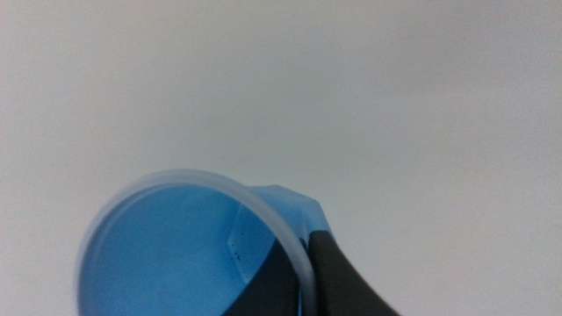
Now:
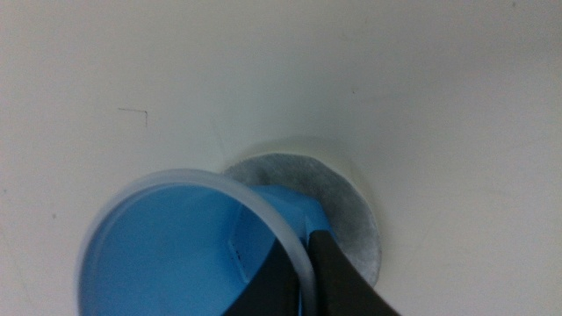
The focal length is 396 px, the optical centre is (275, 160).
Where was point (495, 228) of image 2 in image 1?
hidden
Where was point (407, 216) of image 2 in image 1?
hidden
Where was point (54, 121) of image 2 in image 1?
[69, 233]
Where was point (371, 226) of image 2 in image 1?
hidden
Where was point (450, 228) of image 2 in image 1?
hidden
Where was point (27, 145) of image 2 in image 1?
[52, 250]
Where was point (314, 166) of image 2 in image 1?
hidden
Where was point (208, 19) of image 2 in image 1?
[161, 163]
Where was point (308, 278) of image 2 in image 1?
on the gripper
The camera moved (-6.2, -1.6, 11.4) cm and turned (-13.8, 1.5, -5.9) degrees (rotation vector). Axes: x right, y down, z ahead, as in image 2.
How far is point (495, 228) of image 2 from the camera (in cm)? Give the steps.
In image 1: hidden, so can't triangulate
Depth by eye: about 17.0 cm
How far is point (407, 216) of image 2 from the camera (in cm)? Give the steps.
In image 1: hidden, so can't triangulate
Depth by eye: about 17.4 cm
